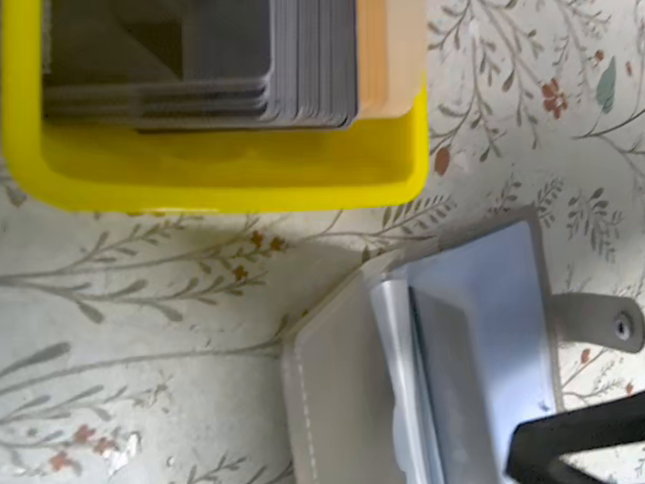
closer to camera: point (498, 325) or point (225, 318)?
Point (225, 318).
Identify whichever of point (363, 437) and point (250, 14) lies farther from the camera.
Point (363, 437).
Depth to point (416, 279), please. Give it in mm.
217 mm.
